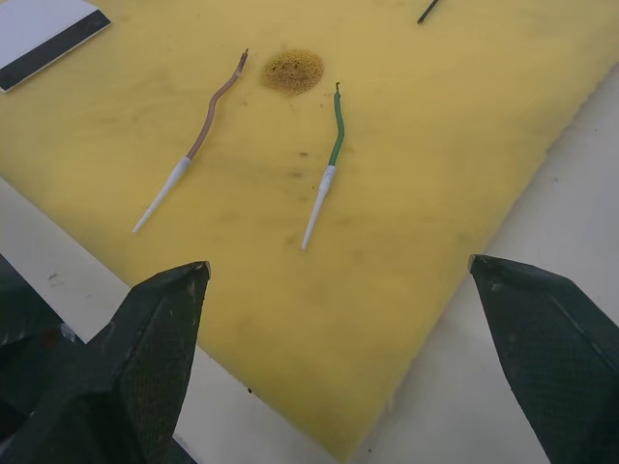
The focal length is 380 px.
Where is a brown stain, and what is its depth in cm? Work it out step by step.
Pixel: (293, 72)
Edge pixels: (262, 72), (323, 72)
Apparent size = 323 - 262 = 61 px
Physical size: about 3.7 cm
Depth = focal length * physical size / apparent size = 380 * 3.7 / 61 = 23.0 cm
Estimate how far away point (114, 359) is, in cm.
6.0
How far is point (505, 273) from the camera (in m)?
0.087
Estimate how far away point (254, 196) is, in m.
0.190
